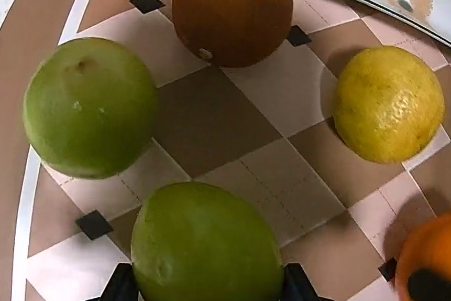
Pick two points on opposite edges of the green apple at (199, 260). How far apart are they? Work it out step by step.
Actual size ≈ 4.8 cm
Opposite edges: (134, 272), (278, 246)
Size in the image = √((278 - 134)² + (272 - 246)²) = 146 px
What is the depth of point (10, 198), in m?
0.140
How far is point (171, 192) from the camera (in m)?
0.105
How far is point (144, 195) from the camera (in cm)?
14.8
